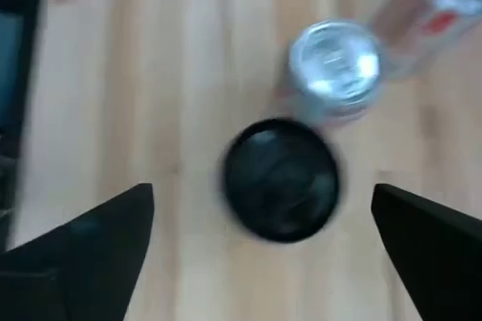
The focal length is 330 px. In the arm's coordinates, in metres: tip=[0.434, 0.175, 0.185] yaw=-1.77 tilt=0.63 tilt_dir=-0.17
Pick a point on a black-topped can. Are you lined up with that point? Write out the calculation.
Black-topped can: pixel (280, 179)
Where the gripper would land if it went straight down: (267, 206)
Offset right in the image ≈ 0.006 m
Offset up in the image ≈ 0.011 m
Image right, in the arm's axes = (cos(yaw), sin(yaw)) = (cos(-1.77), sin(-1.77)) = (-0.198, -0.980)
Image up, in the arm's axes = (-sin(yaw), cos(yaw)) = (0.980, -0.198)
Move = offset right × image right + offset up × image up = 0.006 × (-0.198, -0.980) + 0.011 × (0.980, -0.198) = (0.010, -0.008) m
Goal = tip + move = (0.434, 0.175) + (0.010, -0.008) = (0.444, 0.167) m
Distance to move = √(0.010² + (-0.008)²) = 0.013 m
Lined up (within 0.02 m)? 0.013 < 0.02, so yes
